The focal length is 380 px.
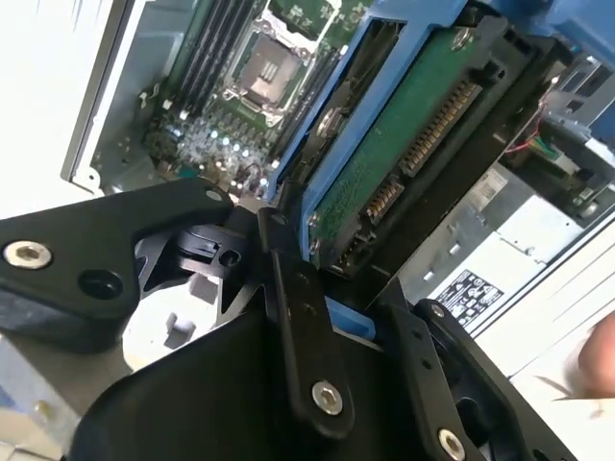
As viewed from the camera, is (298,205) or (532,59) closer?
(532,59)

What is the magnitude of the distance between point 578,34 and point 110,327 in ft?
0.35

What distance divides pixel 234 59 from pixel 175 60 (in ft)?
0.22

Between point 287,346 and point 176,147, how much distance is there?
44.3 cm

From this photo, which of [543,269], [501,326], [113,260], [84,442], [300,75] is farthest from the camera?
[300,75]

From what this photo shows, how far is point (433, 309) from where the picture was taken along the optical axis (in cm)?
11.8

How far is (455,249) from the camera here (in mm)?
370

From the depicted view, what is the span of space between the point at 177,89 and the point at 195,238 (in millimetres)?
387

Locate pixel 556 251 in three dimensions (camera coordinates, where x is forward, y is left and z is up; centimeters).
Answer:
(33.9, -22.6, -2.0)

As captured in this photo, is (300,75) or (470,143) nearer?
(470,143)

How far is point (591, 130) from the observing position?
1.062ft

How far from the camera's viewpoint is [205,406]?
62mm

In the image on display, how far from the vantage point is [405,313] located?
0.345ft

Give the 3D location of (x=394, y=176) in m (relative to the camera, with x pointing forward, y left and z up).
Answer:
(0.100, -0.023, 0.014)

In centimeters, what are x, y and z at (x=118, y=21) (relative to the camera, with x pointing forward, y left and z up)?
(27.6, 13.7, 15.2)

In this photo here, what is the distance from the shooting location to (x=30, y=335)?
0.06 metres

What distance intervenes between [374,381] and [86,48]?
1.051ft

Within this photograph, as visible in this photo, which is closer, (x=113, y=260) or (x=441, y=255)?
(x=113, y=260)

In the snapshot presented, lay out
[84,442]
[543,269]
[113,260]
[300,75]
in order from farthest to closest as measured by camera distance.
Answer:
[300,75] > [543,269] > [113,260] > [84,442]

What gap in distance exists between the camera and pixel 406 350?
9.0 centimetres

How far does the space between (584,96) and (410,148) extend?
12.20 inches

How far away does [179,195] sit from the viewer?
103mm

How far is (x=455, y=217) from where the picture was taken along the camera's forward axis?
1.298ft
